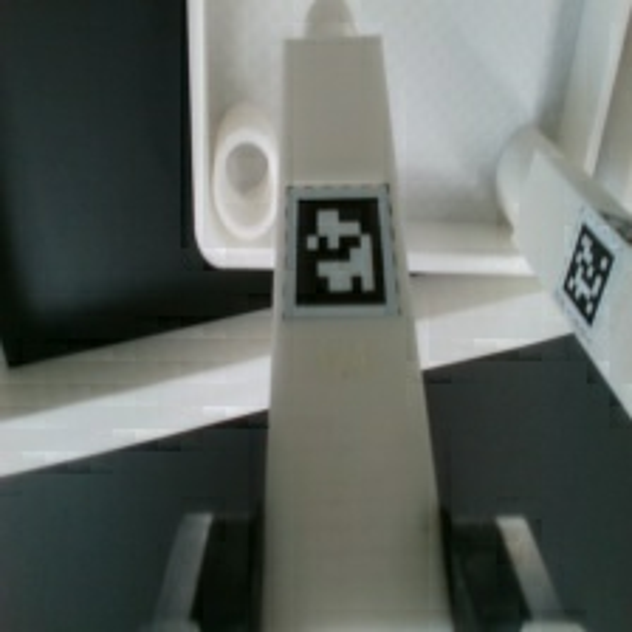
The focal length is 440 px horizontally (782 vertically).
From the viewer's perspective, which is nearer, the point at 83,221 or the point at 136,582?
the point at 83,221

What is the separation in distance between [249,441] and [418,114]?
16.2 centimetres

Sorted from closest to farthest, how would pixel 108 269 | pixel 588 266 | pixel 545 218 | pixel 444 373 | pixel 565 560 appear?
pixel 588 266, pixel 545 218, pixel 108 269, pixel 444 373, pixel 565 560

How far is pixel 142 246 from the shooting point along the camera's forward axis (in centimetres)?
25.8

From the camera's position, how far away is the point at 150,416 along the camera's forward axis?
264 mm

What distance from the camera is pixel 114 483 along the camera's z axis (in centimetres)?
30.3

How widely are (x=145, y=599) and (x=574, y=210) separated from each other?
0.317 metres

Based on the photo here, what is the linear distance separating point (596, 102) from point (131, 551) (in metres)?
0.338

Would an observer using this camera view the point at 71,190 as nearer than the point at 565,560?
Yes

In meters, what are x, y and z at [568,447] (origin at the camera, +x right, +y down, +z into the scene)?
(0.195, 0.060, 0.352)

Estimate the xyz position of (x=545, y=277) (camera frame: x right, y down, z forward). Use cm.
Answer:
(11.4, -0.9, 22.6)

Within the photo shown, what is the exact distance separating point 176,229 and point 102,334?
2.42 inches

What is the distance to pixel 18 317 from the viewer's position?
0.863ft

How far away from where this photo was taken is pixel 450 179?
0.265m

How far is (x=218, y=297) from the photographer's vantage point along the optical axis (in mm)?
270

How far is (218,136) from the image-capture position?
228 millimetres

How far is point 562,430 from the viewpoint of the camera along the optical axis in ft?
1.133

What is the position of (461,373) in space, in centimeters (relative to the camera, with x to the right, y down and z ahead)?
(9.9, 2.5, 31.5)

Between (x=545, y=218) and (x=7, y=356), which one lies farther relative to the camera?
(x=7, y=356)

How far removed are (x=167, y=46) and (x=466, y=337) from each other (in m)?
0.189

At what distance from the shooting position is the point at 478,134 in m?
0.260

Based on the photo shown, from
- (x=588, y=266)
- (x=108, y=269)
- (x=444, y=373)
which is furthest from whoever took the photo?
(x=444, y=373)

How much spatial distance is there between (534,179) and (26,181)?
27.1 centimetres
